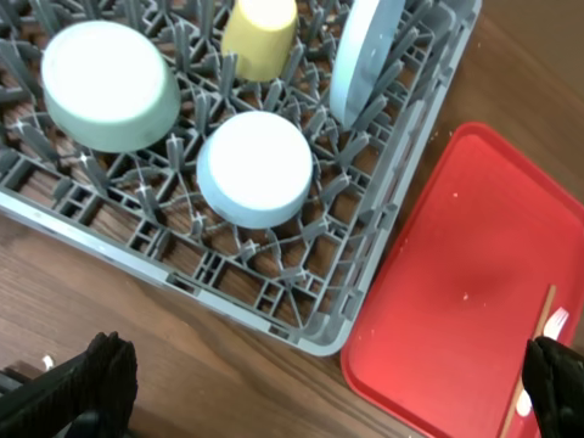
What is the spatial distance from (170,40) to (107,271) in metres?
0.26

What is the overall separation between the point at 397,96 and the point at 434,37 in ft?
0.34

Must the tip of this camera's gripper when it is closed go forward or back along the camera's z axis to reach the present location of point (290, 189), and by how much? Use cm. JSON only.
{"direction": "forward", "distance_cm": 27.9}

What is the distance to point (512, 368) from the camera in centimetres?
50.0

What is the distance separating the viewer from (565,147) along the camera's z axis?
1.958ft

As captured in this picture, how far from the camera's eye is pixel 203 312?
1.403 feet

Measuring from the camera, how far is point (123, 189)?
0.42 metres

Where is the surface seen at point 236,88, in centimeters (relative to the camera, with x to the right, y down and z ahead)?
(-6.3, -15.1, 46.2)

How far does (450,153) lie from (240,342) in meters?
0.37

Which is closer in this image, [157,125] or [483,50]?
[157,125]

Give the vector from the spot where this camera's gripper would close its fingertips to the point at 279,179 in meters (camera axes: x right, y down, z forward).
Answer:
(-0.020, -0.071, 0.278)

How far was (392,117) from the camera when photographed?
513 mm

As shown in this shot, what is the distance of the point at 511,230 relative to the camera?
1.769 feet

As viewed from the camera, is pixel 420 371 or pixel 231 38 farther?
pixel 420 371

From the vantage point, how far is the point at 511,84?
0.59 m

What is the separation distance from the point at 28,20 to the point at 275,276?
367 mm

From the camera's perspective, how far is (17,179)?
15.88 inches

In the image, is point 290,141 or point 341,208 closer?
point 290,141

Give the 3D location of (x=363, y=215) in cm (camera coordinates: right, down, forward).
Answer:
(8.3, -0.4, 45.4)

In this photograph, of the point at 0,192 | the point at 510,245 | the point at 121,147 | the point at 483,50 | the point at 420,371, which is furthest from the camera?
the point at 483,50

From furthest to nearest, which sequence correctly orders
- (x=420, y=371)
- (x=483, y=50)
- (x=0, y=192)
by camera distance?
(x=483, y=50) → (x=420, y=371) → (x=0, y=192)

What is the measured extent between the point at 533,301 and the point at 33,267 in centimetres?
60.6

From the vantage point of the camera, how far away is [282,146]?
1.245 ft

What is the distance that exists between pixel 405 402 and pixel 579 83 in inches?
23.08

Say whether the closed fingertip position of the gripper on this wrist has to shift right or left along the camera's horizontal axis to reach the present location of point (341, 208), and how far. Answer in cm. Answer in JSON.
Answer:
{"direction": "right", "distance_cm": 5.2}

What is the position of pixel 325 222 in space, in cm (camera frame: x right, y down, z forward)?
(3.3, 0.3, 38.1)

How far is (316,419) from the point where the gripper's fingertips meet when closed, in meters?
0.39
